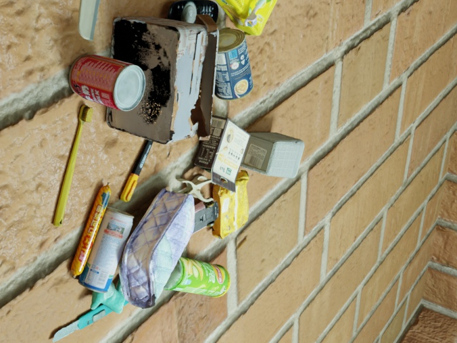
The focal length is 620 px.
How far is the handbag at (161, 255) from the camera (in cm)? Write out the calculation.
Edge pixels: (186, 193), (128, 302)
Actual size parallel to the image plane: about 21.6 cm
Size in pixels = sqrt((186 - 128)^2 + (302 - 193)^2) = 123 px
Depth = focal length * actual size / size in pixels = 620 * 21.6 / 123 = 108.9 cm
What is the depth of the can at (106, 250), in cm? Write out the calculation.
Edge pixels: (122, 212), (91, 290)
Actual size parallel to the image plane: about 13.9 cm
Size in pixels = sqrt((122 - 91)^2 + (290 - 212)^2) = 84 px
Depth = focal length * actual size / size in pixels = 620 * 13.9 / 84 = 102.6 cm
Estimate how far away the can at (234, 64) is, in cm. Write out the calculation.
Edge pixels: (233, 28), (232, 100)
Actual size parallel to the image plane: about 13.0 cm
Size in pixels = sqrt((233 - 232)^2 + (100 - 28)^2) = 72 px
Depth = focal length * actual size / size in pixels = 620 * 13.0 / 72 = 111.9 cm
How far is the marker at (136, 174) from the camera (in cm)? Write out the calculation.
Edge pixels: (148, 140), (123, 201)
Actual size parallel to the image plane: about 11.4 cm
Size in pixels = sqrt((148 - 123)^2 + (201 - 140)^2) = 66 px
Depth = focal length * actual size / size in pixels = 620 * 11.4 / 66 = 107.1 cm
